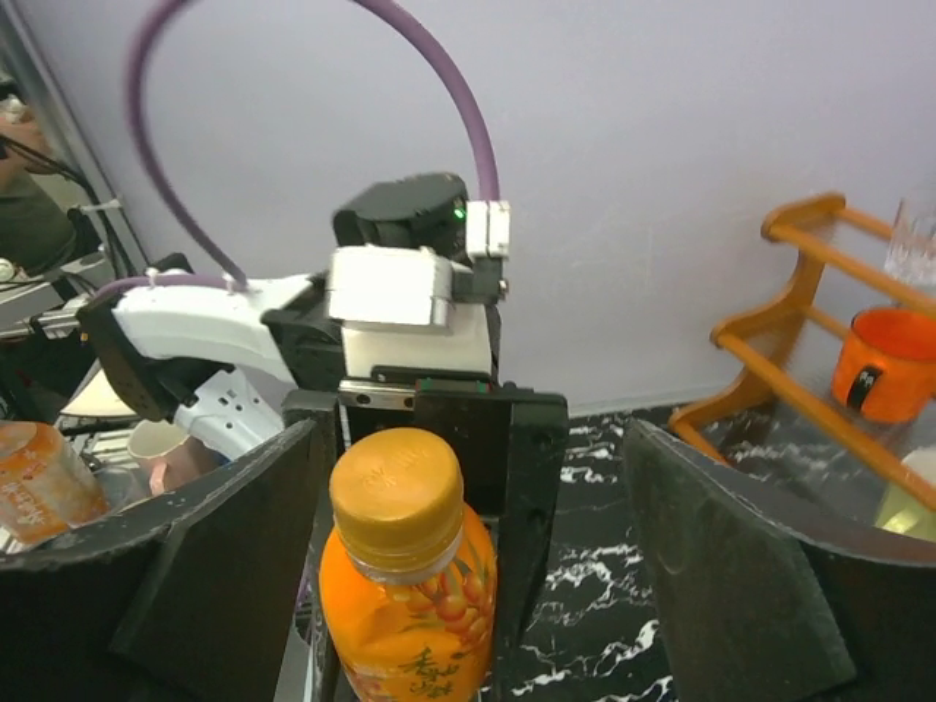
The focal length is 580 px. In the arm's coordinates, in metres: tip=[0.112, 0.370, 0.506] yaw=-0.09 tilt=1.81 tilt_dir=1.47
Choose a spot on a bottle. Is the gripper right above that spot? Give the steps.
Bottle: pixel (407, 576)
Going straight down, the gripper lands at: (484, 589)
Error right in the image ≈ -0.022 m
Error up in the image ≈ -0.009 m (as if seen from straight overhead; perspective puts the point's pixel above the landing spot)
Image right, in the arm's axes = (cos(yaw), sin(yaw)) = (cos(-0.09), sin(-0.09)) = (0.996, -0.090)
Image up, in the arm's axes = (-sin(yaw), cos(yaw)) = (0.090, 0.996)
Move = error right × image right + error up × image up = -0.022 × (0.996, -0.090) + (-0.009) × (0.090, 0.996) = (-0.023, -0.007) m
Target = tip + move = (0.112, 0.370) + (-0.023, -0.007) = (0.089, 0.363) m
Length of the move = √((-0.023)² + (-0.007)²) = 0.024 m
Lined up (within 0.02 m)? 0.024 ≥ 0.02, so no
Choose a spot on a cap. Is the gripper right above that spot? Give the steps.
Cap: pixel (398, 490)
Going straight down, the gripper lands at: (484, 589)
Error right in the image ≈ -0.021 m
Error up in the image ≈ 0.000 m
Image right, in the arm's axes = (cos(yaw), sin(yaw)) = (cos(-0.09), sin(-0.09)) = (0.996, -0.090)
Image up, in the arm's axes = (-sin(yaw), cos(yaw)) = (0.090, 0.996)
Move = error right × image right + error up × image up = -0.021 × (0.996, -0.090) + 0.000 × (0.090, 0.996) = (-0.021, 0.002) m
Target = tip + move = (0.112, 0.370) + (-0.021, 0.002) = (0.091, 0.372) m
Length of the move = √((-0.021)² + 0.002²) = 0.021 m
Lined up (within 0.02 m)? 0.021 ≥ 0.02, so no
